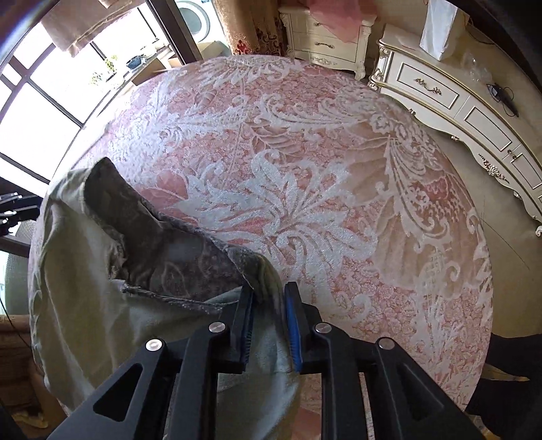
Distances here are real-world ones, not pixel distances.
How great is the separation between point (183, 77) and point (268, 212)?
0.795 ft

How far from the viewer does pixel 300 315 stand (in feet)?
0.28

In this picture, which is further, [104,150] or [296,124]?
[104,150]

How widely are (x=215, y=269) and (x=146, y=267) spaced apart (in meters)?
0.06

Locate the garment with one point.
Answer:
(85, 278)

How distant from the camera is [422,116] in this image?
30.80 inches

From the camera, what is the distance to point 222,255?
0.13 meters

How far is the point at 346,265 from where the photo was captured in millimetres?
130

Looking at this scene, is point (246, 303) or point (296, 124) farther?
point (296, 124)

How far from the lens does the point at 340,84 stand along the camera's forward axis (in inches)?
6.59

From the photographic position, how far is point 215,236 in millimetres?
149

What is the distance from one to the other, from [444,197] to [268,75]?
0.22 metres

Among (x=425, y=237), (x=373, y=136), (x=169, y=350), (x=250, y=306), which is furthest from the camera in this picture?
(x=373, y=136)

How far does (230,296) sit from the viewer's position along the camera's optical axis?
0.13m

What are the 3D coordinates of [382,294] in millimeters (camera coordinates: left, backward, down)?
(-78, -121, 41)

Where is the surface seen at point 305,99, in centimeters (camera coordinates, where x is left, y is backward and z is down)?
(-3.6, -16.7, -12.9)

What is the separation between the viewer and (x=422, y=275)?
118 millimetres

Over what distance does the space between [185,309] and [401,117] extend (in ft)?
0.82
